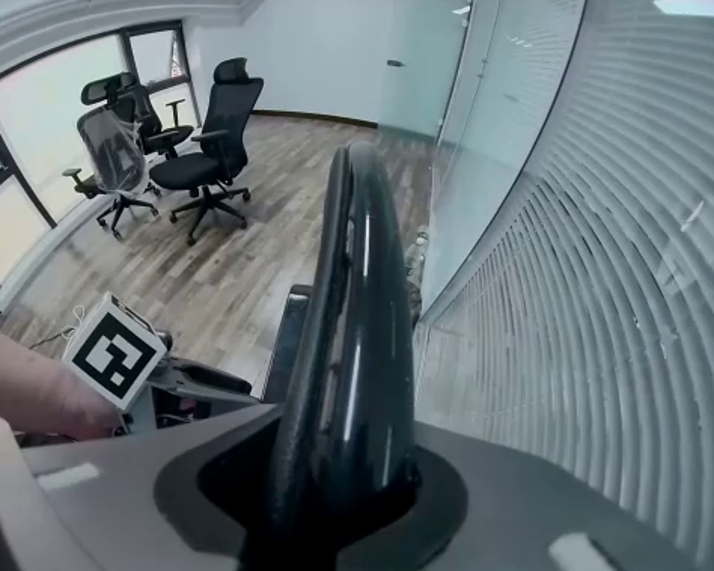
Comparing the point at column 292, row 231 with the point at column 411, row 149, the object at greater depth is the point at column 411, row 149.
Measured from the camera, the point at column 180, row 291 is 1.14 metres away.
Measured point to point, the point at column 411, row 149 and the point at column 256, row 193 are 2.28 metres apart.
